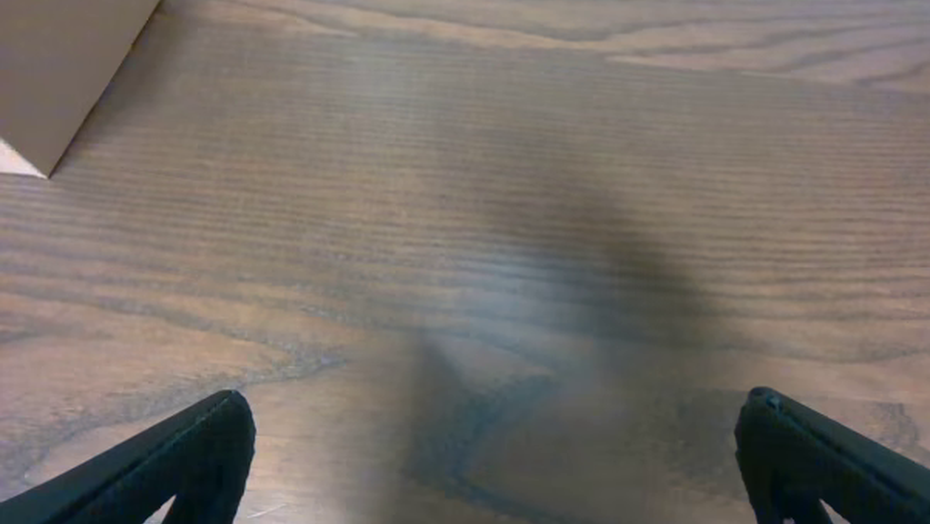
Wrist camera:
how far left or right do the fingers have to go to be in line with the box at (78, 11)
0.190 metres left
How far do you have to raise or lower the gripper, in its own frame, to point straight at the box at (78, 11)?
0.075 metres up
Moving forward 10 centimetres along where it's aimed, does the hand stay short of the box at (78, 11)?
Yes
